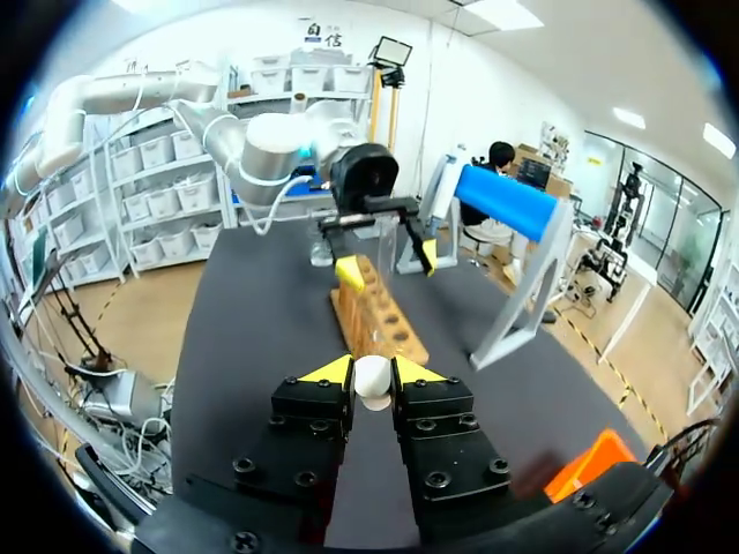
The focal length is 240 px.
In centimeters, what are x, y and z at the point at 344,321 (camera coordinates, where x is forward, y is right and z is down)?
(40.7, -5.1, 8.8)

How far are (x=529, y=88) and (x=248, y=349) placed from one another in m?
4.437

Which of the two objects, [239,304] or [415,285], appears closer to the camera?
[239,304]

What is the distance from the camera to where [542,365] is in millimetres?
339

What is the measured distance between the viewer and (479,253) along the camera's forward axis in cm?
231.3

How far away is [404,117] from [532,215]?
251.7 cm

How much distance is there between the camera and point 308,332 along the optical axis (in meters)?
0.394

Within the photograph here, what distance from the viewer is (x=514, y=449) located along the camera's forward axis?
0.719ft

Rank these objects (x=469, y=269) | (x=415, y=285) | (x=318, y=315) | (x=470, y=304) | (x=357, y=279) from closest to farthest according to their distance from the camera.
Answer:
(x=357, y=279) → (x=318, y=315) → (x=470, y=304) → (x=415, y=285) → (x=469, y=269)

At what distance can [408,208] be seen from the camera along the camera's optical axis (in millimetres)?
313

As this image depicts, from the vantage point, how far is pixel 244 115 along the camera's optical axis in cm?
162.0

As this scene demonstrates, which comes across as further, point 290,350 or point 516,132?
point 516,132

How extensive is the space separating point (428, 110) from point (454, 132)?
45.6 centimetres

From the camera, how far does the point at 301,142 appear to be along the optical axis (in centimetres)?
34.5

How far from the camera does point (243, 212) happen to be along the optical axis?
1.948 meters

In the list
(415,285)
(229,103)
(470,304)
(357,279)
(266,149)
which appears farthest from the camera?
(229,103)

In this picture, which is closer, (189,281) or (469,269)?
(469,269)

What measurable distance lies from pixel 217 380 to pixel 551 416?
0.518m

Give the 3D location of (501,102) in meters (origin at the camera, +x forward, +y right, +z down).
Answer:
(2.445, 1.769, -2.332)

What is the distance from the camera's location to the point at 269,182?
36.6cm

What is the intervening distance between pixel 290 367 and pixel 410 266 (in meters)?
0.356

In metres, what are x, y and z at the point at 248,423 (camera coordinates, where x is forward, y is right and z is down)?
(0.243, -0.165, 0.202)

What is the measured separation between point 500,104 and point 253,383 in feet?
12.489
